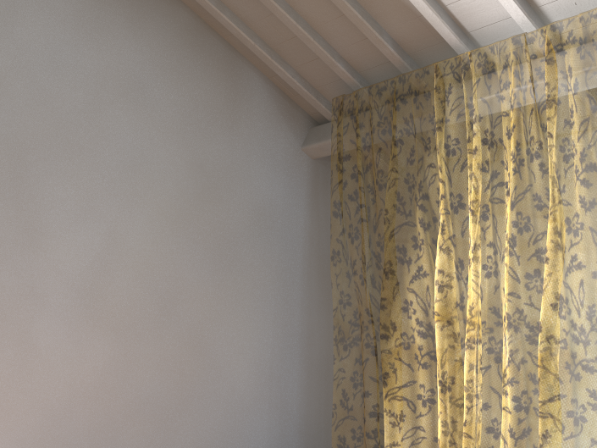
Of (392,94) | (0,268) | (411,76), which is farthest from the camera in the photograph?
(392,94)

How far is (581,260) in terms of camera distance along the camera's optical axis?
11862 mm

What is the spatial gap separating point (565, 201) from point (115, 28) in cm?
961

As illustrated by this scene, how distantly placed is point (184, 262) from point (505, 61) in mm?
9926

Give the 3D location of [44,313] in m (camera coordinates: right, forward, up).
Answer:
(-1.34, 4.04, -0.47)

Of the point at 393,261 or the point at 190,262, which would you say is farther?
the point at 393,261

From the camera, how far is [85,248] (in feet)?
13.8

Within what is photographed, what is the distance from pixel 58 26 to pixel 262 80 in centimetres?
139

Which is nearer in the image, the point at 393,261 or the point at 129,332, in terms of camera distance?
the point at 129,332

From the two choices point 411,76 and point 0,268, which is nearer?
point 0,268

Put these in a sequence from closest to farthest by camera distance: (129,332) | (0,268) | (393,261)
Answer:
(0,268), (129,332), (393,261)

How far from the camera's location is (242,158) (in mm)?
4906

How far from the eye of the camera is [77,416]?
409 cm

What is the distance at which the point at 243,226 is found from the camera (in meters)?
4.86

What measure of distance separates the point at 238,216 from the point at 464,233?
9736 mm

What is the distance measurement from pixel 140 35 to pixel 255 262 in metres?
1.58

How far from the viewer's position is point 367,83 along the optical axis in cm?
468

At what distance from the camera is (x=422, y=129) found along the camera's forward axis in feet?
44.5

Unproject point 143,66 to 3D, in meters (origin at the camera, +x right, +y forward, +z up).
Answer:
(-0.93, 4.53, 0.95)

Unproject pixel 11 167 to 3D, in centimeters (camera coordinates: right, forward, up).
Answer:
(-150, 400, 30)

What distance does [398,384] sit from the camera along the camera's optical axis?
22.0 metres

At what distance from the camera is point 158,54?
460cm

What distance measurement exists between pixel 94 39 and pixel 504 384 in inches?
492
